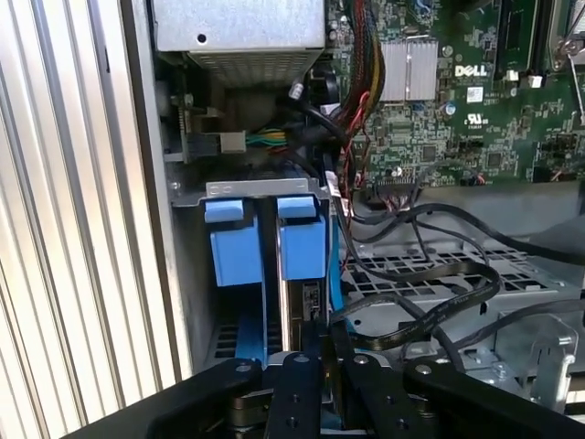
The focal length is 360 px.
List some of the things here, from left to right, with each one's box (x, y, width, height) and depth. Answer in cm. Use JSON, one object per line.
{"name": "corrugated metal panel", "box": [0, 0, 176, 439], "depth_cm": 32.5}
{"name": "silver heatsink", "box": [154, 0, 171, 88], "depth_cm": 13.3}
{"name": "blue plastic drive caddy", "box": [205, 199, 57, 87], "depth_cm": 16.4}
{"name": "multicolored wire bundle", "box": [246, 129, 41, 17], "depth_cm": 22.1}
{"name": "blue plastic drive caddy", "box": [277, 196, 49, 85], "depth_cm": 16.4}
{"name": "black cable", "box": [278, 97, 71, 48], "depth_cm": 21.3}
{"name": "green motherboard", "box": [327, 0, 258, 186], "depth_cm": 29.3}
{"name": "blue flat cable", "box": [329, 221, 15, 90], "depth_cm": 23.2}
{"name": "black cable", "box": [351, 210, 45, 16], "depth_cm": 30.5}
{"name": "silver heatsink", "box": [381, 40, 57, 62], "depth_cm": 27.2}
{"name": "black cable", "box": [408, 159, 70, 49], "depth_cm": 30.0}
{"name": "black cable", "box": [425, 299, 160, 61], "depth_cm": 21.2}

